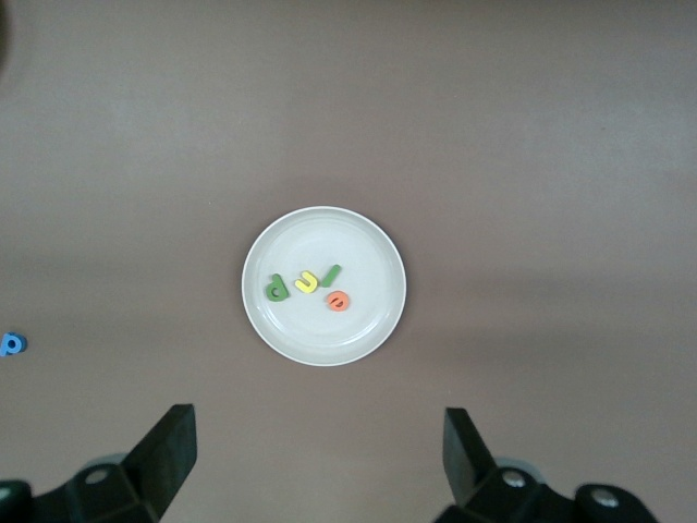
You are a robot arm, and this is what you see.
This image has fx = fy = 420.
**Question:** Tell me the distance from the viewpoint to the surface at [174, 86]. In meters, please.
**Answer:** 0.49 m.

**Question:** I'd like to know which is nearer the camera: the surface at [528, 505] or the surface at [17, 378].
**Answer:** The surface at [528, 505].

**Question:** Estimate the camera's range to the surface at [670, 114]. In meters, please.
**Answer:** 0.49 m.

**Question:** Please tell me the depth of the surface at [295, 478] as seen from the camera. In meters, please.
**Answer:** 0.59 m.

**Question:** Quick one: depth of the surface at [453, 211]? In meters, please.
**Answer:** 0.52 m.

**Question:** What depth does the camera see the surface at [251, 192] at? In meters, please.
**Answer:** 0.52 m.

